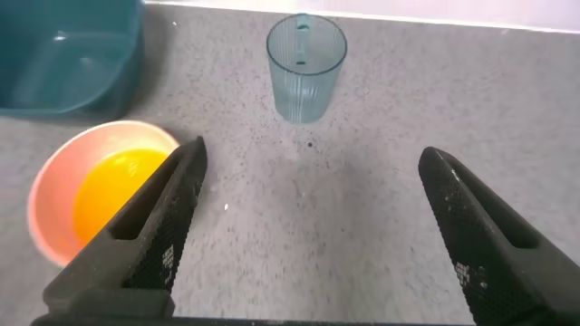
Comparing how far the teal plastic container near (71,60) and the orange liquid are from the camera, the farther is the teal plastic container.
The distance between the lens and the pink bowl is 29 centimetres.
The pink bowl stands 7 centimetres high.
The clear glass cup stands 11 centimetres high.
